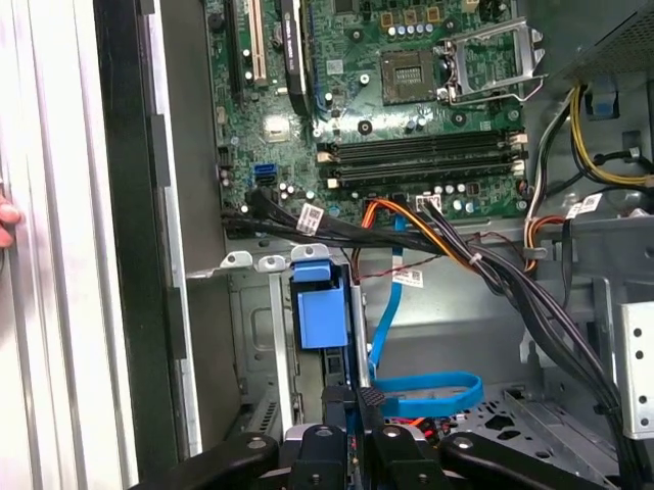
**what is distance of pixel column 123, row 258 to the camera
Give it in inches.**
about 6.8 in

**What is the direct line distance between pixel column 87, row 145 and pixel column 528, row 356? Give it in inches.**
about 15.7 in

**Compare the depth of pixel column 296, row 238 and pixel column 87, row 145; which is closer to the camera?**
pixel column 296, row 238

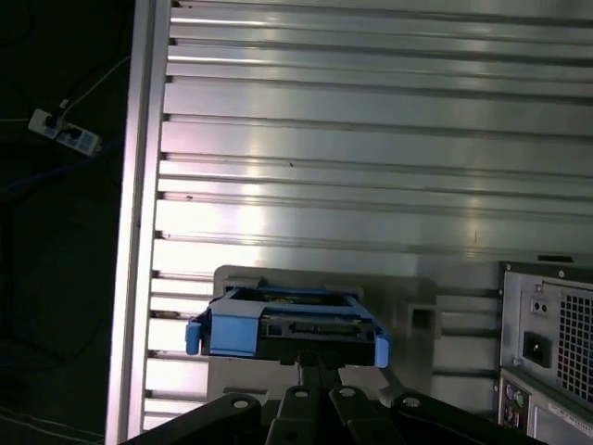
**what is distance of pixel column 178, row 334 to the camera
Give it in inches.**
about 14.4 in

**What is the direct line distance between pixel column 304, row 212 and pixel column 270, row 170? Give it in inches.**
about 2.2 in

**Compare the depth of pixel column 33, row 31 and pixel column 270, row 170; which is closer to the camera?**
pixel column 270, row 170

